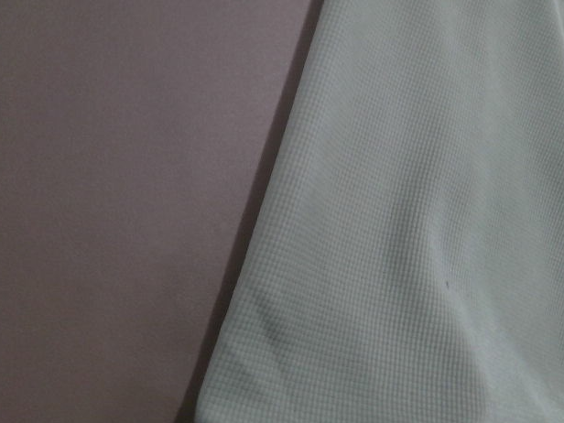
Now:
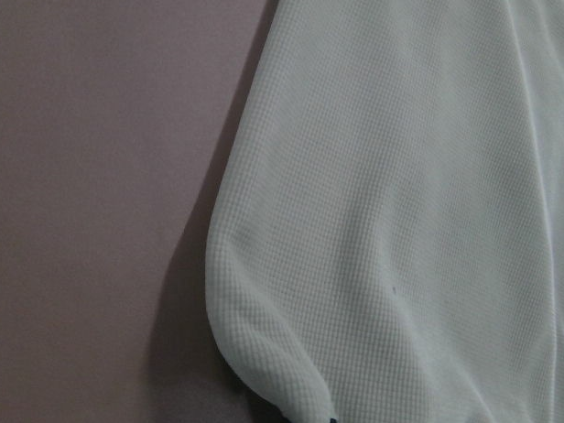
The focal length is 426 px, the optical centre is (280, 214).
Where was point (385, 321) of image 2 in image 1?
[437, 317]
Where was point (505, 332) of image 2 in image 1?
[555, 330]
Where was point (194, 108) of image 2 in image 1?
[246, 98]
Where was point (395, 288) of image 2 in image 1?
[445, 283]
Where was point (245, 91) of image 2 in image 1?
[295, 81]
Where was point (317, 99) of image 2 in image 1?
[365, 89]
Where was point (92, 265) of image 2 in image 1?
[150, 256]
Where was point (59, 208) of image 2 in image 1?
[117, 198]
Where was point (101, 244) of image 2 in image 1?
[158, 236]
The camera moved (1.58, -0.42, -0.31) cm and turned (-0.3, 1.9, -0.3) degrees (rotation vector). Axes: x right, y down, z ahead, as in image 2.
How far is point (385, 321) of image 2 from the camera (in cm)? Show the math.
In image 1: (437, 317)
Lens distortion: small
With the camera's turn undone = (437, 317) rotated by (0.3, -1.9, 0.3) degrees = (420, 314)
Parallax in x = 420 − 385 = 35 px
Pixels from centre = 420 − 280 = 140 px
Depth = (focal length × move right − pixels from centre × move ahead) ÷ parallax = (426 × 1.58 − 140 × (-0.31)) ÷ 35 = (673.08 − (-43.4)) ÷ 35 = 716.48 ÷ 35 = 20.5 cm
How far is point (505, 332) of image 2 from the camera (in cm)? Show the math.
In image 1: (555, 330)
Lens distortion: small
With the camera's turn undone = (555, 330) rotated by (0.3, -1.9, 0.3) degrees = (534, 327)
Parallax in x = 534 − 505 = 29 px
Pixels from centre = 534 − 280 = 254 px
Depth = (focal length × move right − pixels from centre × move ahead) ÷ parallax = (426 × 1.58 − 254 × (-0.31)) ÷ 29 = (673.08 − (-78.74)) ÷ 29 = 751.82 ÷ 29 = 25.9 cm
